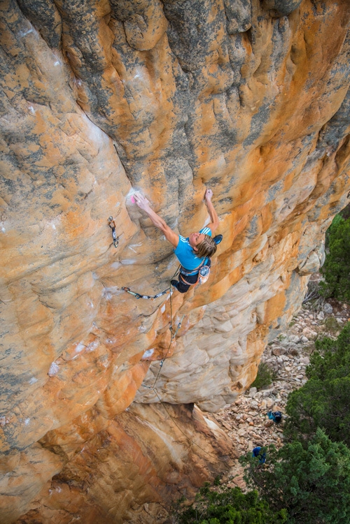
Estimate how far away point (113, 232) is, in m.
3.312
